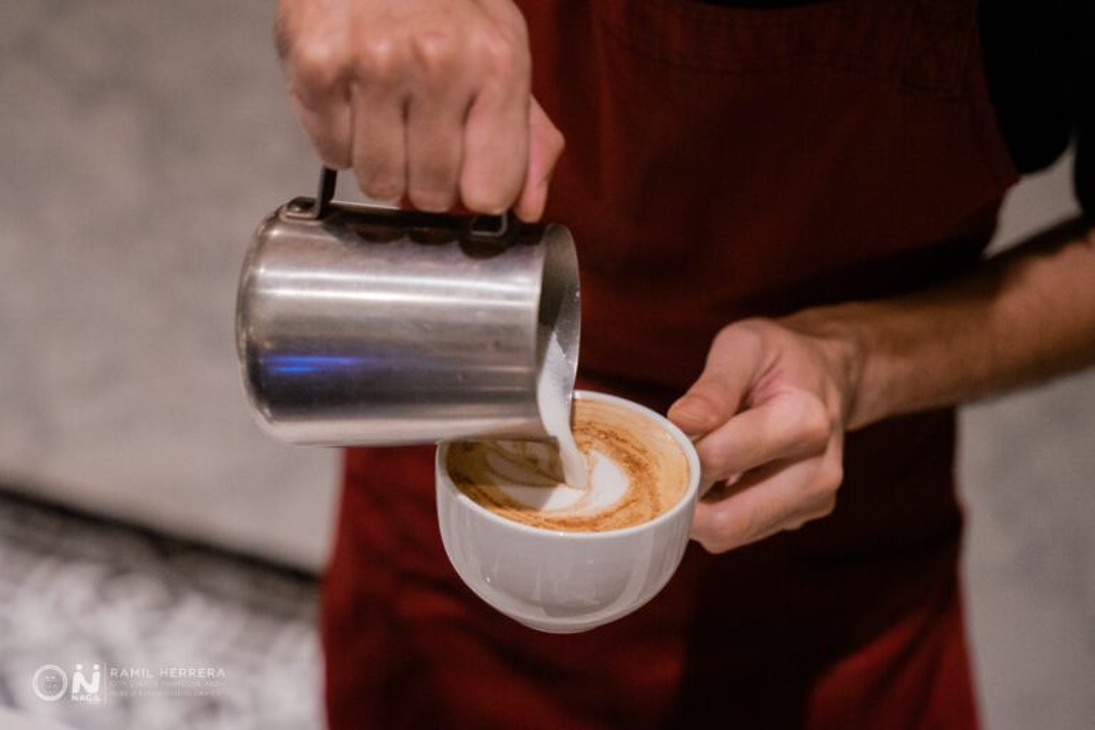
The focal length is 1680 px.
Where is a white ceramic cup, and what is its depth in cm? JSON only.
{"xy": [561, 556], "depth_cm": 57.7}
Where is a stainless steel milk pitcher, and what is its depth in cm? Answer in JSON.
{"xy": [401, 324], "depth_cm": 54.5}
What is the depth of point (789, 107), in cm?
68.3
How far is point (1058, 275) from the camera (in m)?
0.777
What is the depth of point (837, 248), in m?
0.729
